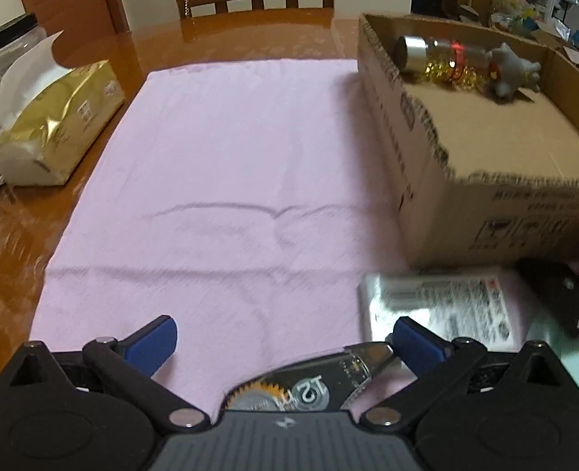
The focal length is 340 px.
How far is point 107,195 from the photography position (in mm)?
229

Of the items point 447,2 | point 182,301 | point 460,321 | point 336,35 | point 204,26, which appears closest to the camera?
point 460,321

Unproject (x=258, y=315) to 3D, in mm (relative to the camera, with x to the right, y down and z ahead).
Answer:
(-16, 41, 170)

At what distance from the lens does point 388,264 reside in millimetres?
185

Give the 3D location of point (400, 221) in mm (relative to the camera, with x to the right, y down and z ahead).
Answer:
(67, -9, 194)

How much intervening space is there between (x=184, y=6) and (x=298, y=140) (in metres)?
0.63

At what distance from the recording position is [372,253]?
0.623ft

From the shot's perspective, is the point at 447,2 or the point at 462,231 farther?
the point at 447,2

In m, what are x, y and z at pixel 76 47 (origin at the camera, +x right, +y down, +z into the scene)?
(-1.080, -0.965, 1.245)

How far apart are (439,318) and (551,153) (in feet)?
0.68

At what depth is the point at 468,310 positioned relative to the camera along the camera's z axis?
0.15 meters

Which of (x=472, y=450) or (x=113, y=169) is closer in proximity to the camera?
(x=472, y=450)

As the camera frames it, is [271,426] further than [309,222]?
No

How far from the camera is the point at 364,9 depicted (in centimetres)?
164.6

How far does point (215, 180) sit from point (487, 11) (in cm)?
390.8

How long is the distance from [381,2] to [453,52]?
6.091 feet

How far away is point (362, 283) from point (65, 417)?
152 mm

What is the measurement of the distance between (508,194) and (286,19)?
0.46 meters

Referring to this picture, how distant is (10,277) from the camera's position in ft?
0.62

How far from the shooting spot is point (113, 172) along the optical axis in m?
0.24

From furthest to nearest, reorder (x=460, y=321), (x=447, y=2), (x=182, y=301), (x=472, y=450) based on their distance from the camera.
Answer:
(x=447, y=2) → (x=182, y=301) → (x=460, y=321) → (x=472, y=450)

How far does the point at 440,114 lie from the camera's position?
0.830 ft

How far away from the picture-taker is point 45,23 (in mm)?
957
